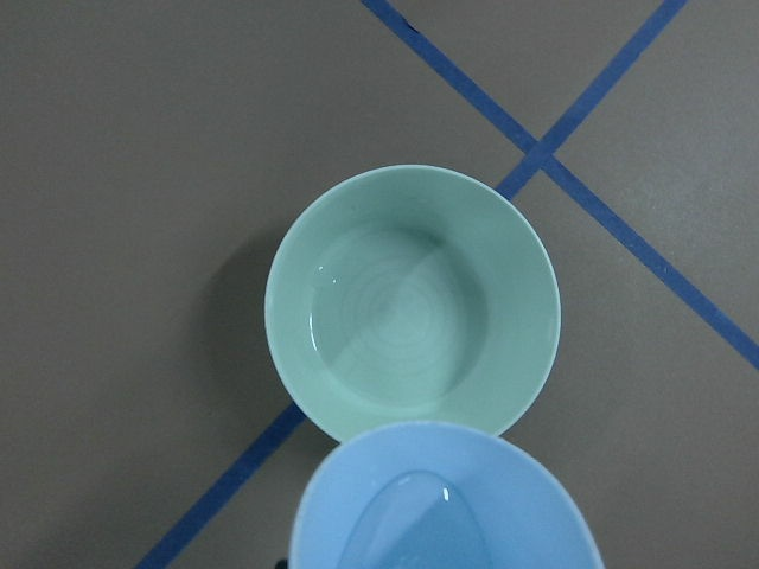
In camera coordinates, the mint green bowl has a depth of 26.2 centimetres.
